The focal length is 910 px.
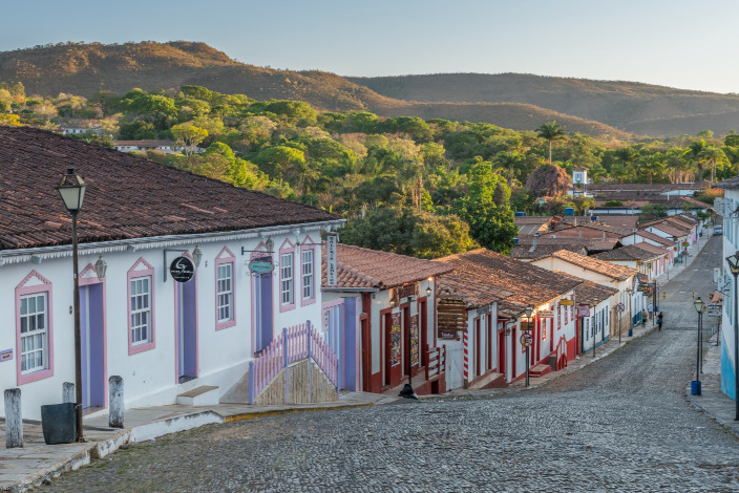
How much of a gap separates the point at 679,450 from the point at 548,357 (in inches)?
1036

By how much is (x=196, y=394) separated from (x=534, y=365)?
22149 mm

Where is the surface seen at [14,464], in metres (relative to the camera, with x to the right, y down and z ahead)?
(-3.45, 2.12, 8.95)

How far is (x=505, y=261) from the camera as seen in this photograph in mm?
39257

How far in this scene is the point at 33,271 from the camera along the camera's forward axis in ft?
38.7

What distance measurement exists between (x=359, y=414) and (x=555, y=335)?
2485 cm

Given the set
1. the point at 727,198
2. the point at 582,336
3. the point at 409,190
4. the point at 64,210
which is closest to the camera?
the point at 64,210

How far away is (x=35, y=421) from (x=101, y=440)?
5.86 ft

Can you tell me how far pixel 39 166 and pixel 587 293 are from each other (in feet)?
113

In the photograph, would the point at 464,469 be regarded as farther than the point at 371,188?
No

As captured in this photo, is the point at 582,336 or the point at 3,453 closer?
the point at 3,453

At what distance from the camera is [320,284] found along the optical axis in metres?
20.5

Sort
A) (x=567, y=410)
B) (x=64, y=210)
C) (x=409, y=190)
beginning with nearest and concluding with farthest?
(x=64, y=210)
(x=567, y=410)
(x=409, y=190)

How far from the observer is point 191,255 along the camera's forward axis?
50.2 feet

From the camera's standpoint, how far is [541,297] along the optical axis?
3404cm

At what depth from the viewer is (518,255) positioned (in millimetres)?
60026

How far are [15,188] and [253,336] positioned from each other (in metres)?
5.79

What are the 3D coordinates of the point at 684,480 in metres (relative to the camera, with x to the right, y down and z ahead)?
(3.18, 2.36, 9.20)

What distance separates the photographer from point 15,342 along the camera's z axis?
11.6m

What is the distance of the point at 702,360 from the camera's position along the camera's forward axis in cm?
3683

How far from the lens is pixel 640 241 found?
7892 centimetres

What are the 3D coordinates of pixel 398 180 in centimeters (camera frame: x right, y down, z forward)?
(248, -563, 7842)

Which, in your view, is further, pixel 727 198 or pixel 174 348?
pixel 727 198
